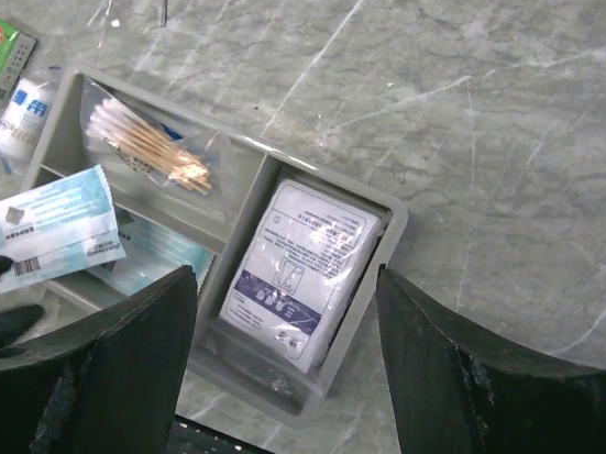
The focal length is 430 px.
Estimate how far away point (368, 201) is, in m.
0.245
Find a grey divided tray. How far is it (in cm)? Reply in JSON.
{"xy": [393, 217], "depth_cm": 23.4}
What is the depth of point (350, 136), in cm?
27.4
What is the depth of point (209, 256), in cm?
28.9
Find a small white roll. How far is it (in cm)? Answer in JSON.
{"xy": [23, 117], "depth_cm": 28.9}
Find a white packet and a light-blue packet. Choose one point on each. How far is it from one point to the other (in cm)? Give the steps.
White packet: pixel (304, 258), depth: about 24.7 cm
Light-blue packet: pixel (51, 225), depth: about 27.7 cm
Gap across the image: about 16.4 cm
Depth gap = 27.7 - 24.7 = 3.0 cm
Distance = sqrt(gap across the image^2 + depth gap^2) = sqrt(16.4^2 + 3.0^2) = 16.7 cm
